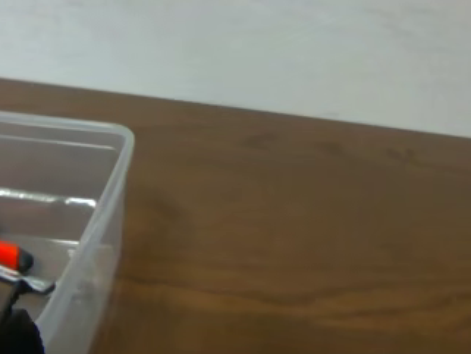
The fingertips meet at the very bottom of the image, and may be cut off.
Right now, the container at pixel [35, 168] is 285 mm from the gripper tips.
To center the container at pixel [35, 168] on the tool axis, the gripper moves 160 mm left and 62 mm down.
